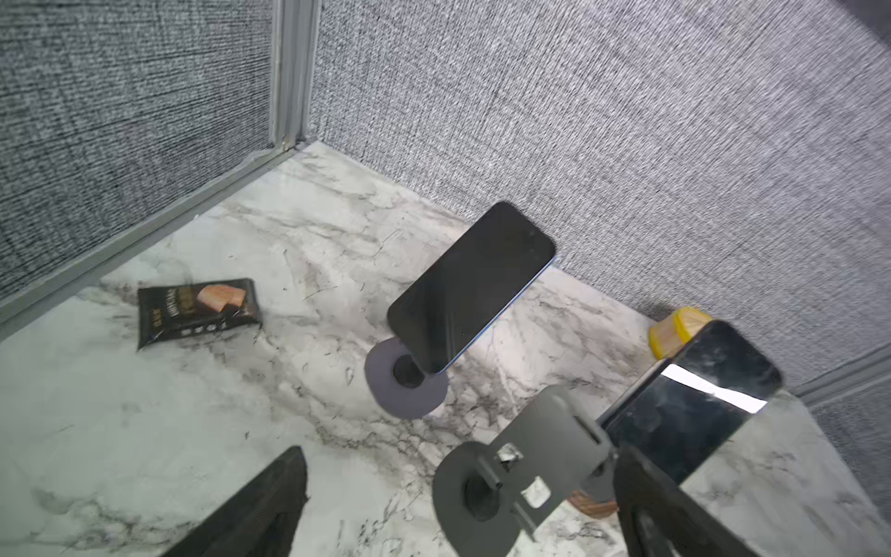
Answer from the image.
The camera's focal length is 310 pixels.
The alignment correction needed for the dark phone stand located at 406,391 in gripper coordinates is 4.5 cm left and 12.9 cm down.
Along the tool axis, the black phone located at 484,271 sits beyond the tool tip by 17.1 cm.
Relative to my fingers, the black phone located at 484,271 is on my right.
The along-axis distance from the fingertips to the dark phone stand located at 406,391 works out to 15.6 cm.
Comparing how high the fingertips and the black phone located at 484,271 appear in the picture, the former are lower.
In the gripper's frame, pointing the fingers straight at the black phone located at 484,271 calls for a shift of 2.4 cm right and 2.0 cm down.
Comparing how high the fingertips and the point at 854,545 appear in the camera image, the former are higher.
